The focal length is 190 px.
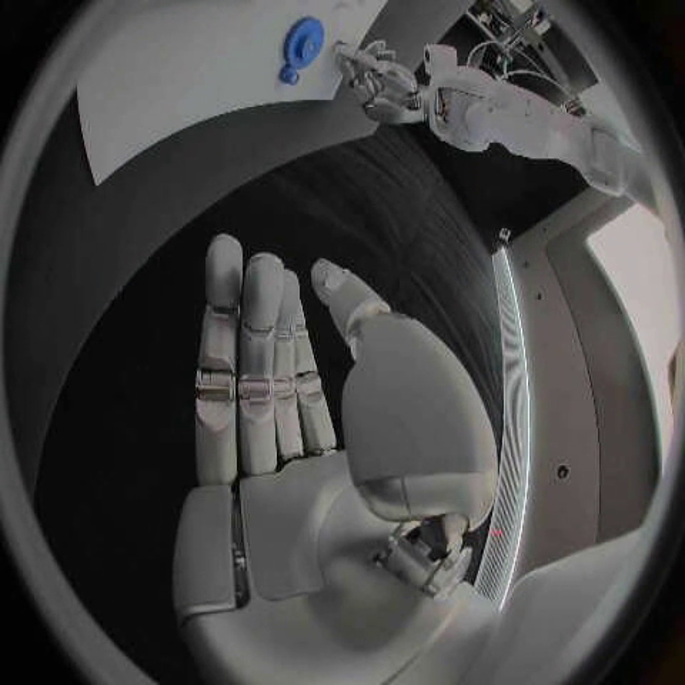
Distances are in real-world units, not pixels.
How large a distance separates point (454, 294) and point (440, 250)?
278mm

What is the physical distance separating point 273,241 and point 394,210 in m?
0.792

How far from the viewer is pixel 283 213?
67.3cm

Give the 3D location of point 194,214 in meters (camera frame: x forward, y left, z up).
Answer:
(0.216, 0.211, 0.152)

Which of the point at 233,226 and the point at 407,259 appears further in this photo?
the point at 407,259

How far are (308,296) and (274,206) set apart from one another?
0.332 m

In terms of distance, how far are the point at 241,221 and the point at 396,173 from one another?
1.159 metres

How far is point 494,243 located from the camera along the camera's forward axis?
204.8 centimetres

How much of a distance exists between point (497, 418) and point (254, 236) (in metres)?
2.030

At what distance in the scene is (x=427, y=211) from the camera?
1262mm

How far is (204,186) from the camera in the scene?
19.8 cm

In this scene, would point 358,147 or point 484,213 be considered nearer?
point 358,147

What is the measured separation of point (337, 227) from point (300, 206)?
0.585 feet

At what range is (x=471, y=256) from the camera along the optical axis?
157.9 cm

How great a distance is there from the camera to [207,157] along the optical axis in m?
0.168

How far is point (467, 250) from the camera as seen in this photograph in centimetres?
153.8

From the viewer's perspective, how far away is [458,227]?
155.1 cm

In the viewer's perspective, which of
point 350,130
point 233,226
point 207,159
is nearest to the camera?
point 207,159

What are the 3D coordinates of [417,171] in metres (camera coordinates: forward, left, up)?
(1.365, -0.711, 1.211)

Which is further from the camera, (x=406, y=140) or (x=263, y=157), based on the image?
(x=406, y=140)

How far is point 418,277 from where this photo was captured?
101.9 cm

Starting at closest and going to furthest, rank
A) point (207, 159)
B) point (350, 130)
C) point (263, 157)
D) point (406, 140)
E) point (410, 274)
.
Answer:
point (207, 159) < point (263, 157) < point (350, 130) < point (410, 274) < point (406, 140)

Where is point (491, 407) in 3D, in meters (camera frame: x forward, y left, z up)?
(1.273, -1.291, -0.432)
